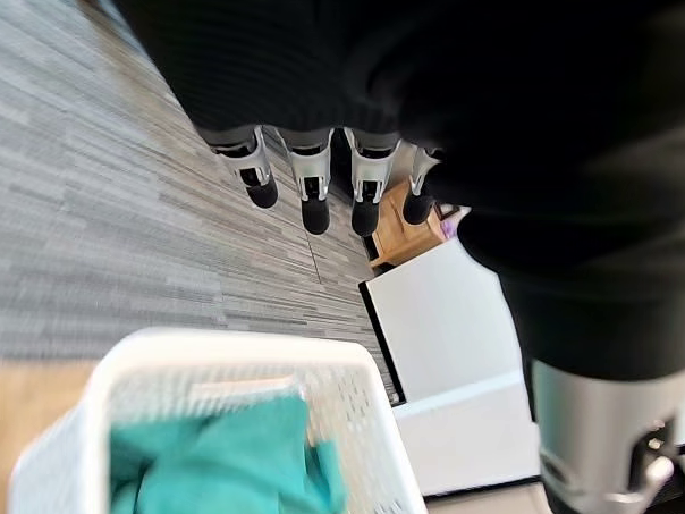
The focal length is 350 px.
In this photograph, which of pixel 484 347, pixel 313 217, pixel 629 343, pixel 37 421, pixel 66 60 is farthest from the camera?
pixel 484 347

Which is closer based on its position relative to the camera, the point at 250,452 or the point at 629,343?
the point at 629,343

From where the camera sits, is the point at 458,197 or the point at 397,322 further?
the point at 397,322

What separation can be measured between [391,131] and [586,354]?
0.204ft

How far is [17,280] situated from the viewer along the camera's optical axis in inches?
22.53

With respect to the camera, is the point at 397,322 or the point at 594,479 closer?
the point at 594,479

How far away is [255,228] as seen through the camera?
3.730ft

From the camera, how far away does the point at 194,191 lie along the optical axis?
1.00 metres

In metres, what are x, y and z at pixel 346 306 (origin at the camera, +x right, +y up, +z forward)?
(0.016, -0.199, 1.394)

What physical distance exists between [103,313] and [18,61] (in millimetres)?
556

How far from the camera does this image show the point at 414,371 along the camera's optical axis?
1437 millimetres

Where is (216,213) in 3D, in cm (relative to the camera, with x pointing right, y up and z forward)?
(-35.5, 12.0, 102.4)

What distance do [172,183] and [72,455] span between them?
0.86m

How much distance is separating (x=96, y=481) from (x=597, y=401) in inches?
8.55

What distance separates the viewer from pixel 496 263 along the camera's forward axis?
6.6cm

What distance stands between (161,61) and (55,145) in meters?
0.87

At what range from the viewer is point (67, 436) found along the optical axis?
0.20 meters

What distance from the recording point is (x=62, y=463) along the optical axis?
0.662ft

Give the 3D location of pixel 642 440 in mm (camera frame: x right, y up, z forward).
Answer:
(55, -34, 61)

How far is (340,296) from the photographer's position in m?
1.40

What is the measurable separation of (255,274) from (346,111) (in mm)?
1002

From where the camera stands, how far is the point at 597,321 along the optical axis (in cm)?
5.7

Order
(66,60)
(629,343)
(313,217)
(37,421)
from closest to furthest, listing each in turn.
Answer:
(629,343) → (313,217) → (37,421) → (66,60)
